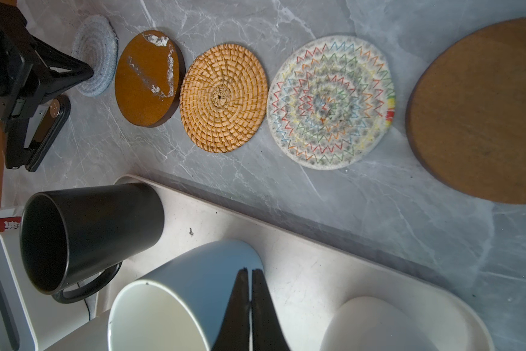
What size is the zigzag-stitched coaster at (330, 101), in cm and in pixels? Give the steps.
Actual span: about 10.7 cm
Edges: (314, 40), (346, 166)
Apparent span = sqrt((346 - 314)^2 + (166 - 40)^2) = 130 px
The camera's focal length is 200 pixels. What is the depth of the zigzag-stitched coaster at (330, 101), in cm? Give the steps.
Depth = focal length * actual span / apparent span = 200 * 10.7 / 130 = 16.5 cm
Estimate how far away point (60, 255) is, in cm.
20.9
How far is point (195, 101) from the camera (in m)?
0.230
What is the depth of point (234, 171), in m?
0.216
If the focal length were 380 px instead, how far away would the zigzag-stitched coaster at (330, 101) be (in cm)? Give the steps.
Depth = focal length * actual span / apparent span = 380 * 10.7 / 130 = 31.3 cm
